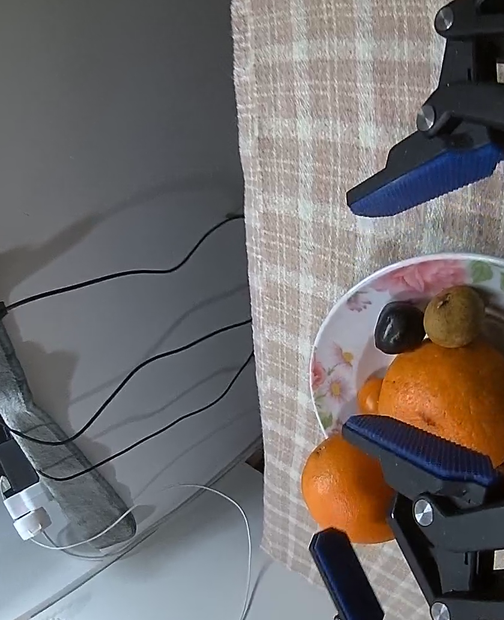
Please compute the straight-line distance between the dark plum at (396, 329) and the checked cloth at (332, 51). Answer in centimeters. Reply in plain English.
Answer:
Somewhere around 14.6 cm.
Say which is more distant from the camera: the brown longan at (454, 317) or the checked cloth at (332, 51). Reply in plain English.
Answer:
Looks like the checked cloth.
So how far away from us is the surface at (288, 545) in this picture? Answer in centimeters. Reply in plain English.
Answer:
Maybe 41.5 cm.
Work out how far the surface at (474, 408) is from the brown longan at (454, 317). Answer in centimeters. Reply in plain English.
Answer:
Looks like 3.8 cm.
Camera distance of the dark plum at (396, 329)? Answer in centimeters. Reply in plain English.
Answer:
15.4 cm or so.
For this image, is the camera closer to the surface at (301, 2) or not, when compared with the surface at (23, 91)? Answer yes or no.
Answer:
yes
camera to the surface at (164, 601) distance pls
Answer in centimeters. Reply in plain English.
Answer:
About 41.7 cm from the camera.
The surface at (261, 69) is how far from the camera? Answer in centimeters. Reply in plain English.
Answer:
Close to 18.7 cm.
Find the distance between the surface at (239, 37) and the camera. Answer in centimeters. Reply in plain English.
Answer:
That's 18.5 cm.
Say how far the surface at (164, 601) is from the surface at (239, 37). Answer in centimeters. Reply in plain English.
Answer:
About 66.3 cm, straight-line.
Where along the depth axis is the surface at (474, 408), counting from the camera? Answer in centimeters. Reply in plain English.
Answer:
It's roughly 12.5 cm from the lens.
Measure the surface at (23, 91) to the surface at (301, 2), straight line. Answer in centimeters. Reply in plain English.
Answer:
About 24.3 cm.
